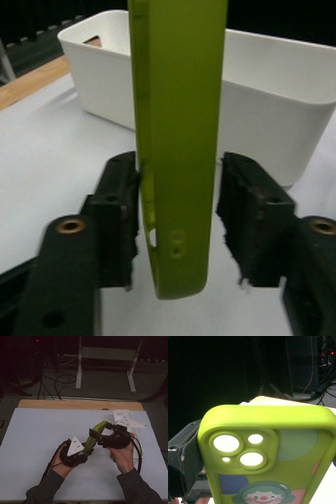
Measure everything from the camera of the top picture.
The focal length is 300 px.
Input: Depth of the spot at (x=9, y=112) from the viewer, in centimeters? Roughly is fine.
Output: 38 centimeters
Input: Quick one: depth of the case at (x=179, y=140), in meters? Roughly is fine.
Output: 0.07 meters
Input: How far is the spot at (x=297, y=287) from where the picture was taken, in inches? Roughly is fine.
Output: 3 inches
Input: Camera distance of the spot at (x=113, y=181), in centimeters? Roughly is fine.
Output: 9 centimeters
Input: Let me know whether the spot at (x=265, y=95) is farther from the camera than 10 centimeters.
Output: yes
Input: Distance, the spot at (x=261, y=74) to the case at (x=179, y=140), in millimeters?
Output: 281 millimeters
